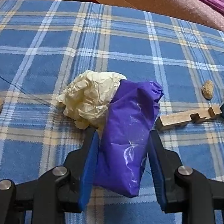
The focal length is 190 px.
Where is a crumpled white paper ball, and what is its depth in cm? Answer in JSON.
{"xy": [88, 96], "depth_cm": 13.4}
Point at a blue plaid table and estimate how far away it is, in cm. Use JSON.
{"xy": [3, 55], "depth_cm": 18.7}
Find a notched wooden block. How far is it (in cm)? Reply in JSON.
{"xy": [188, 118], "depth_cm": 17.1}
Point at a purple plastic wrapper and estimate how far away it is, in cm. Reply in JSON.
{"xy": [128, 133], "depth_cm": 11.1}
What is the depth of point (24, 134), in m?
0.14
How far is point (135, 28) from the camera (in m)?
0.27
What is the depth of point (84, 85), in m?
0.14
